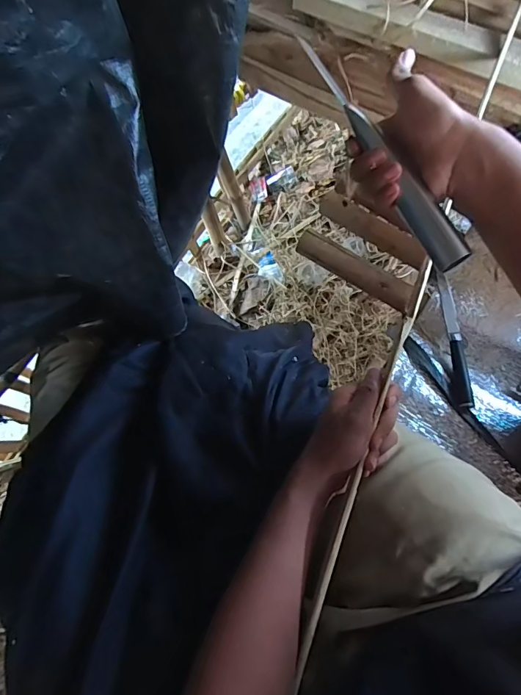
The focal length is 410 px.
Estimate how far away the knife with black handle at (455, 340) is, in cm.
60.7
